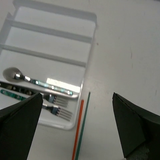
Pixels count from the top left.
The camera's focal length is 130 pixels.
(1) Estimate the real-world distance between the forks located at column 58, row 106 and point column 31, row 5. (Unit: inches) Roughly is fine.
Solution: about 13 inches
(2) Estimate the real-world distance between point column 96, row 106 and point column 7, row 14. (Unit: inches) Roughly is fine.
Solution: about 16 inches
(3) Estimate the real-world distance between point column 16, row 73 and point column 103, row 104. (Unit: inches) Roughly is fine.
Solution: about 10 inches
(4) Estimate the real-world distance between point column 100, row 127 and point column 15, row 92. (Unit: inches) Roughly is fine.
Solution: about 10 inches
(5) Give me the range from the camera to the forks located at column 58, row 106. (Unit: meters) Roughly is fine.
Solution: about 0.36 meters
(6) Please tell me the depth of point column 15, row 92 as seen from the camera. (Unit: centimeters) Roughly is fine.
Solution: about 37 centimeters
